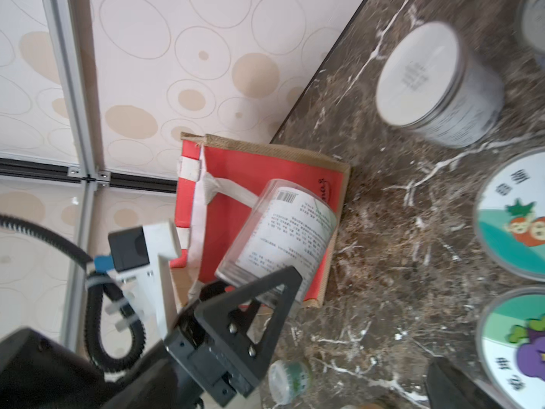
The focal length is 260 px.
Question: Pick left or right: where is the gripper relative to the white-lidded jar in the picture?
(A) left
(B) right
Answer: (A) left

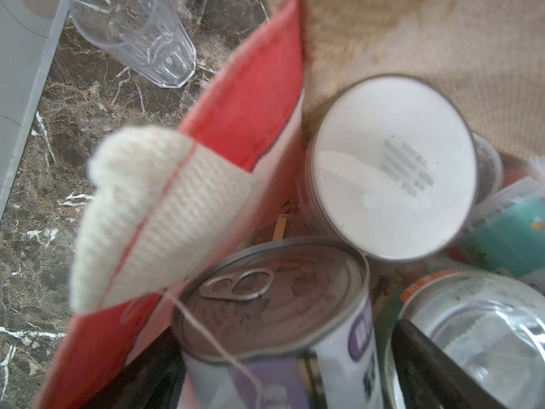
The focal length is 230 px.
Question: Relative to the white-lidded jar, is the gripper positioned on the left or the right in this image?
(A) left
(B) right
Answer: (A) left

